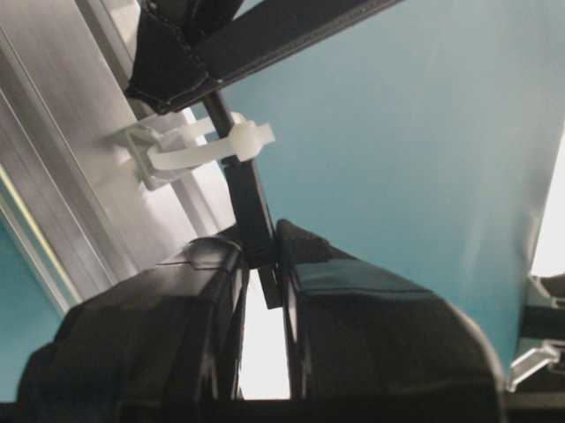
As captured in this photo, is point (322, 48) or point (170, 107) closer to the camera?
point (170, 107)

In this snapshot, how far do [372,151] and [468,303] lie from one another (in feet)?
0.345

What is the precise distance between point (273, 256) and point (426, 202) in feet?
0.519

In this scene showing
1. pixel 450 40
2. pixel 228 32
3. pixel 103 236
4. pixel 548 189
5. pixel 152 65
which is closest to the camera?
pixel 228 32

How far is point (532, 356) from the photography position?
1.053 feet

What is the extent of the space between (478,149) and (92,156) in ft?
0.764

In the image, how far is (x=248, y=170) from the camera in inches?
5.71

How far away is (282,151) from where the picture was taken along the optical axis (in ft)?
0.755

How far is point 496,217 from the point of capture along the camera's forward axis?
0.325 metres

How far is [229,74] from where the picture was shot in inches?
4.31

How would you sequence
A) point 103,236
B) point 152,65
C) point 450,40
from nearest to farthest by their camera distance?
point 152,65, point 103,236, point 450,40

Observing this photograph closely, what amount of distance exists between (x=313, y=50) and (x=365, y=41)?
0.035 metres

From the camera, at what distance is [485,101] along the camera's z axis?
0.324 meters

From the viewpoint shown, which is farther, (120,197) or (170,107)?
(120,197)

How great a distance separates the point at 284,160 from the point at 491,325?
16.7 centimetres

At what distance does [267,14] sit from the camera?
0.318 ft

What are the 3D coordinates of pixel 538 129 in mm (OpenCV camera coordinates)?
(172, -51, 361)

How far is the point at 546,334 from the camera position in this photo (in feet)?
1.036

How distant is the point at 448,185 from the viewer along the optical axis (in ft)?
0.977

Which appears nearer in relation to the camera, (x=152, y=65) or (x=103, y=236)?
(x=152, y=65)

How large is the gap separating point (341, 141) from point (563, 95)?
0.221 meters

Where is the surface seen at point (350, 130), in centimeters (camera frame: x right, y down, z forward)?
(3.6, -3.5, 25.5)

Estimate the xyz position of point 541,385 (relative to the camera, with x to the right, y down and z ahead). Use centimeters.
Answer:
(16.2, 10.6, 33.5)
